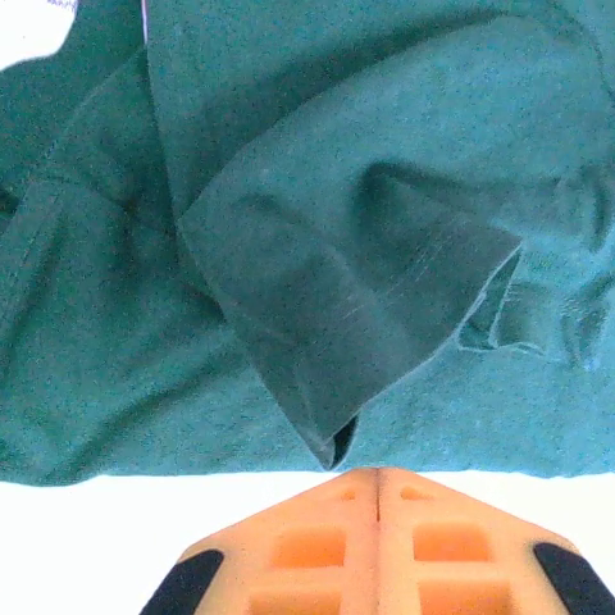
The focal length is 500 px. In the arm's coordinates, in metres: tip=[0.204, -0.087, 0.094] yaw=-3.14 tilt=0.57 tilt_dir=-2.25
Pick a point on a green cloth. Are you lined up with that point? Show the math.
Green cloth: at (308, 233)
Spot straight below the gripper: (293, 412)
Offset right in the picture ≈ 0.001 m
Offset up in the picture ≈ 0.054 m
Picture right, in the arm's axes = (cos(yaw), sin(yaw)) = (cos(-3.14), sin(-3.14)) = (-1.000, -0.002)
Picture up, in the arm's axes = (-sin(yaw), cos(yaw)) = (0.002, -1.000)
Move = offset right * picture right + offset up * picture up = 0.001 * (-1.000, -0.002) + 0.054 * (0.002, -1.000) = (-0.001, -0.054) m
New position = tip + move = (0.204, -0.087) + (-0.001, -0.054) = (0.203, -0.141) m
Distance to move = sqrt((-0.001)^2 + (-0.054)^2) = 0.054 m
Lined up (within 0.02 m)? 0.054 >= 0.02, so no
